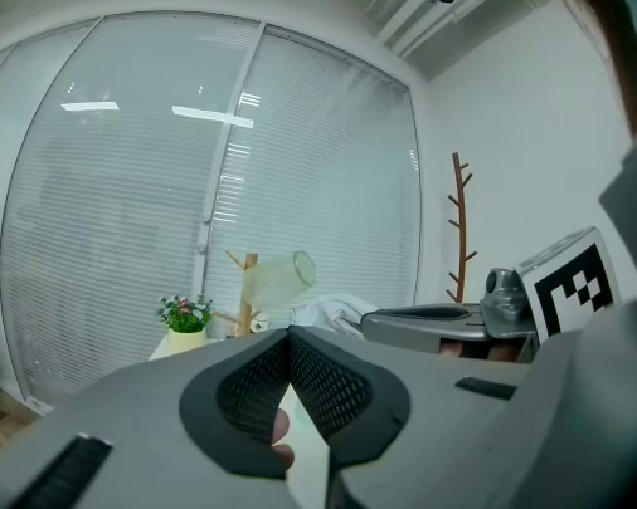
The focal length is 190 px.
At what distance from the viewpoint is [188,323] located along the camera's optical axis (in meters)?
0.469

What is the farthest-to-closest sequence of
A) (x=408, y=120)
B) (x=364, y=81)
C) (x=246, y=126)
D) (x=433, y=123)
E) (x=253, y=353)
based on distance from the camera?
(x=433, y=123) > (x=408, y=120) > (x=364, y=81) > (x=246, y=126) > (x=253, y=353)

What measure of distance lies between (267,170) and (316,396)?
746 millimetres

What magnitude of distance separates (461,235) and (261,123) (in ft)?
3.649

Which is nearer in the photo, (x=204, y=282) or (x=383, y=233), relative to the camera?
(x=204, y=282)

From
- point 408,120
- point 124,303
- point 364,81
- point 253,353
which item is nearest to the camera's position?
point 253,353

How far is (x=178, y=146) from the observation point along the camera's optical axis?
51.1 cm

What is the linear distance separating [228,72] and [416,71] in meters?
1.580

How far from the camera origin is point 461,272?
898 millimetres

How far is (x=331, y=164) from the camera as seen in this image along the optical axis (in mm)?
800

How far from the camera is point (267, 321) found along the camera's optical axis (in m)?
0.586

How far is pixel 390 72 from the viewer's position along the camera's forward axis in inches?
38.18

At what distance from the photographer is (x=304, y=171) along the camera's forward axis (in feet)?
2.445

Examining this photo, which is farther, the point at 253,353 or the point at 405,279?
the point at 405,279

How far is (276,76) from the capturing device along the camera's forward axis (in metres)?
0.659

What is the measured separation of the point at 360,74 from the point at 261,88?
27.21 inches

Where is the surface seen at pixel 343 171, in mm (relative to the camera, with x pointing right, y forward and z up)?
(120, 828, 381)

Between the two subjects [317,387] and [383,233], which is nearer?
[317,387]

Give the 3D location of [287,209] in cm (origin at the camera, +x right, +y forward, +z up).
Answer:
(-12.0, 72.5, 17.9)

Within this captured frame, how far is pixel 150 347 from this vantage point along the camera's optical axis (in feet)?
1.670

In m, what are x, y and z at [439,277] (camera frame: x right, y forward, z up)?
(0.768, 1.130, -0.156)

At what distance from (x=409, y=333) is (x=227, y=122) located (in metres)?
0.838

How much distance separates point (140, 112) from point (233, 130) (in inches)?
15.98
